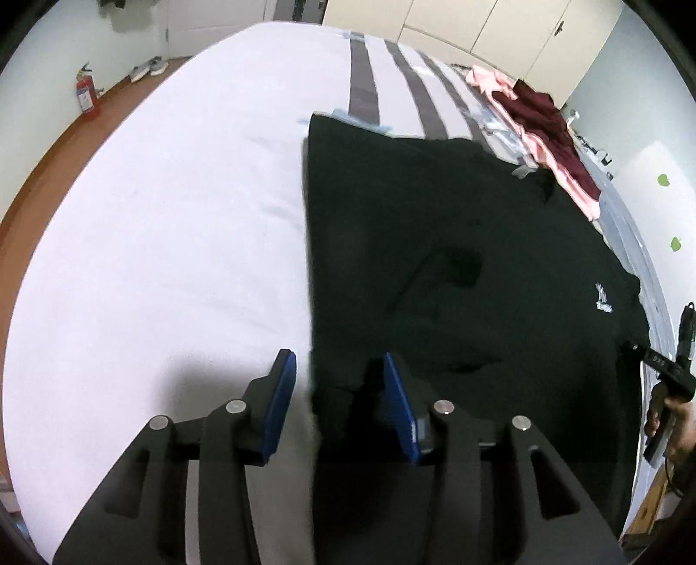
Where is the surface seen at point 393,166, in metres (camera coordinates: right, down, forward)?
(0.052, -0.123, 0.250)

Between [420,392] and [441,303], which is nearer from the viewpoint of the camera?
[420,392]

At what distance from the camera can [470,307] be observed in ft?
0.672

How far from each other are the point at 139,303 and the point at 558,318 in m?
0.397

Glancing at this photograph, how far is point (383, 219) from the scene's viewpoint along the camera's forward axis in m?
0.216

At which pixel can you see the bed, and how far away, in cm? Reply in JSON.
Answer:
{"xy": [174, 239], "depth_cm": 17.7}

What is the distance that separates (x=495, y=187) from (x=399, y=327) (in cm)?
26.2

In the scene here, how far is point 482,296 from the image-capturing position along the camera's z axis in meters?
0.214

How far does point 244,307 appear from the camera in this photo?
17.1 centimetres

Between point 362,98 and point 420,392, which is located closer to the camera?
point 420,392

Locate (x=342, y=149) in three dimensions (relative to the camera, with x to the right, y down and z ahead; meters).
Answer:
(0.000, -0.137, 0.241)

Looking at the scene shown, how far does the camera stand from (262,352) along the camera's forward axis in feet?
0.532

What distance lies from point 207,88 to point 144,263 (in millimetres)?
299

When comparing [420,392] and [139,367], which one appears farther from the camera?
[139,367]

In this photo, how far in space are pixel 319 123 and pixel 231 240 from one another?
0.528 ft

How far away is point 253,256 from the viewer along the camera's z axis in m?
0.187

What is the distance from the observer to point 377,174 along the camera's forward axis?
239 millimetres

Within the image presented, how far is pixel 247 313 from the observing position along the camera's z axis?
0.170m

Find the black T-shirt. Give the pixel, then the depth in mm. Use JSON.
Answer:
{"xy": [457, 270], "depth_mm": 216}
